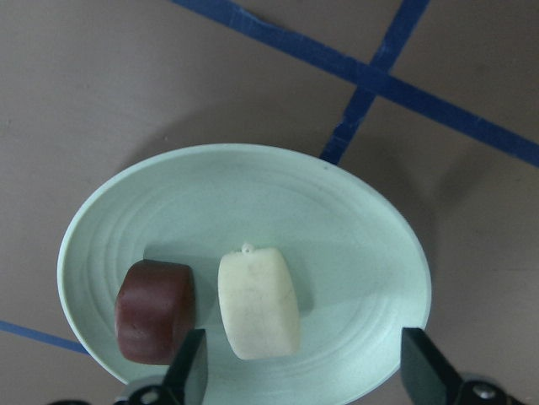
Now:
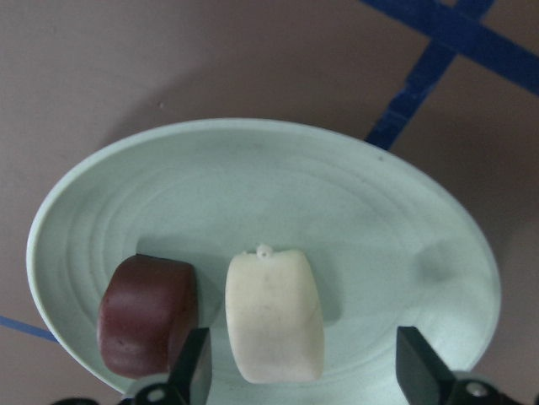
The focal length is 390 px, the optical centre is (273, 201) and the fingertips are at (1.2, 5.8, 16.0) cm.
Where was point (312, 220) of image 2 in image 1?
[284, 223]
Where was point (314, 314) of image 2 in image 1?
[289, 294]
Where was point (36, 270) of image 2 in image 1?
[64, 273]
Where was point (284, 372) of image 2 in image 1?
[267, 344]
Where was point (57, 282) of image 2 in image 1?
[79, 285]
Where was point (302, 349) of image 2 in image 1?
[280, 322]
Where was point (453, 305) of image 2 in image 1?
[400, 288]
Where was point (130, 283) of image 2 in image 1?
[140, 279]
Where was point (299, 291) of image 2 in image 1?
[275, 276]
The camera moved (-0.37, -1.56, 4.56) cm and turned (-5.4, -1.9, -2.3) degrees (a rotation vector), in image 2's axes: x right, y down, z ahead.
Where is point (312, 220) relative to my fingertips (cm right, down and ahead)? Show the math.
In image 1: (284, 223)
Lens distortion: small
With the camera's turn undone = (284, 223) rotated by (5.4, 1.9, 2.3) degrees = (297, 187)
Shift in y = 187 - 220 = -33 px
Pixels from centre = 187 - 201 = -14 px
Depth = (focal length * move down - pixels from centre * move ahead) / shift = (390 * (-1.56) - (-14) * 4.56) / (-33) = (-608.4 - (-63.84)) / (-33) = -544.56 / (-33) = 16.5 cm
Right of the camera = (x - centre x) * depth / focal length = (312 - 273) * 16.5 / 390 = 1.6 cm
Down from the camera = (y - centre y) * depth / focal length = (220 - 201) * 16.5 / 390 = 0.8 cm
From the fingertips = (right, down, depth) - fingertips = (1.6, 0.8, 16.5) - (1.2, 5.8, 16.0) = (0.4, -5.0, 0.5) cm
Is that point where the fingertips would close? no
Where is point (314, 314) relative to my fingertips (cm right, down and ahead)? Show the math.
In image 1: (289, 294)
Lens distortion: small
With the camera's turn undone = (289, 294) rotated by (5.4, 1.9, 2.3) degrees = (299, 257)
Shift in y = 257 - 314 = -57 px
Pixels from centre = 257 - 201 = 56 px
Depth = (focal length * move down - pixels from centre * move ahead) / shift = (390 * (-1.56) - 56 * 4.56) / (-57) = (-608.4 - 255.36) / (-57) = -863.76 / (-57) = 15.2 cm
Right of the camera = (x - centre x) * depth / focal length = (314 - 273) * 15.2 / 390 = 1.6 cm
Down from the camera = (y - centre y) * depth / focal length = (314 - 201) * 15.2 / 390 = 4.4 cm
From the fingertips = (right, down, depth) - fingertips = (1.6, 4.4, 15.2) - (1.2, 5.8, 16.0) = (0.4, -1.4, -0.8) cm
Is that point where the fingertips would close? maybe
